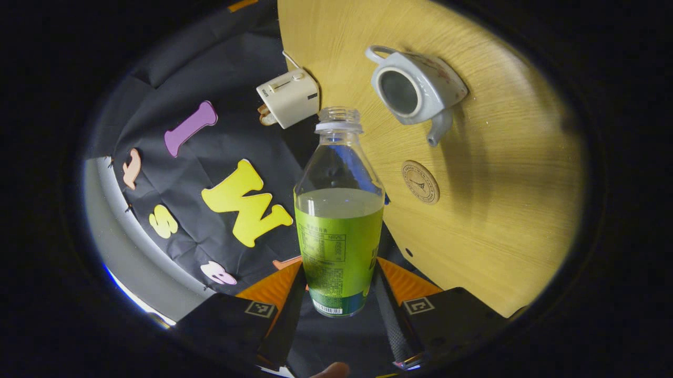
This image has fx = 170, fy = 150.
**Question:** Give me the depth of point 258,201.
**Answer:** 60.9 cm

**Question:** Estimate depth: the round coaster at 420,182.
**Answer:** 25.7 cm

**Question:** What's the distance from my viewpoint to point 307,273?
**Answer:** 11.0 cm

